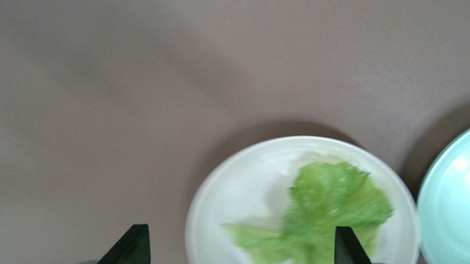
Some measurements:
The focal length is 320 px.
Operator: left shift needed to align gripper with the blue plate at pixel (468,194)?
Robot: No.
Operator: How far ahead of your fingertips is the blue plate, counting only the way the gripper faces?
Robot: 0.142 meters.
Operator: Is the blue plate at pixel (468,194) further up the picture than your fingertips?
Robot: Yes.
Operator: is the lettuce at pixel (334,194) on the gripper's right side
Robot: Yes.
